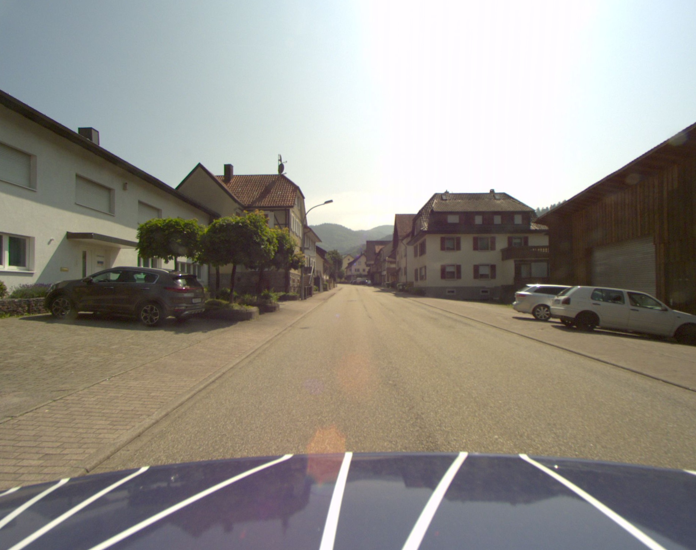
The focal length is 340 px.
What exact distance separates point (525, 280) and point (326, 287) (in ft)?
88.1

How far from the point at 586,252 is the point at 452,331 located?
49.8ft

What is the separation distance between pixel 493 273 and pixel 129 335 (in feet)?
112

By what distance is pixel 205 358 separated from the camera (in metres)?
7.28

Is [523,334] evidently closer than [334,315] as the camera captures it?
Yes

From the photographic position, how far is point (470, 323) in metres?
13.2

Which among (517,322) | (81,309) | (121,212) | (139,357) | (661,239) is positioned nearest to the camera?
(139,357)

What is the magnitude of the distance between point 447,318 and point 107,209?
53.1 feet

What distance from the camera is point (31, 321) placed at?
33.0ft

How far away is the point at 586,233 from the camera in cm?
2057

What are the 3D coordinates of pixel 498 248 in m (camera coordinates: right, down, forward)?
(15.97, -2.74, 35.84)

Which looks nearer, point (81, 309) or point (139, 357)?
point (139, 357)

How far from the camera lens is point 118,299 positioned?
951 cm

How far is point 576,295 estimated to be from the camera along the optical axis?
10.4 metres

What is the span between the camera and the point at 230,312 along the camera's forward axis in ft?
39.9

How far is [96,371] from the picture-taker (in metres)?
6.01

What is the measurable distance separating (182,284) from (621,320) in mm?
12899

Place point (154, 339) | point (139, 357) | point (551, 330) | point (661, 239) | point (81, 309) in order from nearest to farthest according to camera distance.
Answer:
point (139, 357) → point (154, 339) → point (81, 309) → point (551, 330) → point (661, 239)

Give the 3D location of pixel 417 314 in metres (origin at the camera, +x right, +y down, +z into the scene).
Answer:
(3.30, 1.88, 15.82)

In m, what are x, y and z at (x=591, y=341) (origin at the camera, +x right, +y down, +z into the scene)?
(6.41, 1.76, 8.84)

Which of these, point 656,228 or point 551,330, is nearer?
point 551,330

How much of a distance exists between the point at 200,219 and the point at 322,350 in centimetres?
2078

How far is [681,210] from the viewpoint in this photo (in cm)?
1305
